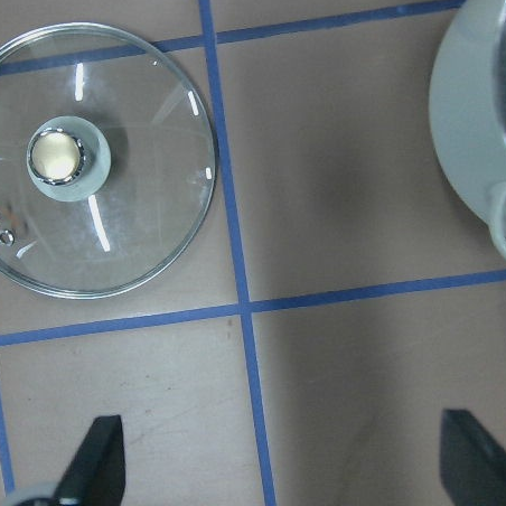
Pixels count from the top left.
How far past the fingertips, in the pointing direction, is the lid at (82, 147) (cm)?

Approx. 25.5 cm.

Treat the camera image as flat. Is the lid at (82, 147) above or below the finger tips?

Above.

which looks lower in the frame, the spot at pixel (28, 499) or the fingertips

The spot at pixel (28, 499).

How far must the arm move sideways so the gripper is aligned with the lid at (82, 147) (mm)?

134 mm left.

